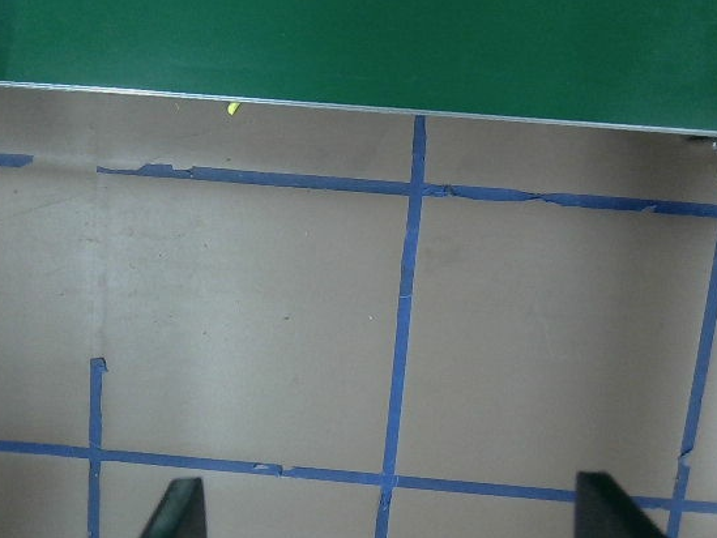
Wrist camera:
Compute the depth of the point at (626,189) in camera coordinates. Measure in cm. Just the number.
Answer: 47.3
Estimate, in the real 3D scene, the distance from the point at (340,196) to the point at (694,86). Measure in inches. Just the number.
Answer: 9.9
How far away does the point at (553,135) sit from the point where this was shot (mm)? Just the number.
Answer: 467
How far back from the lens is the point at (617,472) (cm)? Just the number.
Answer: 50.5
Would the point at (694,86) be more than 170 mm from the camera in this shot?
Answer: yep
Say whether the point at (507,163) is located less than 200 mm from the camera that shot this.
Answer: nope
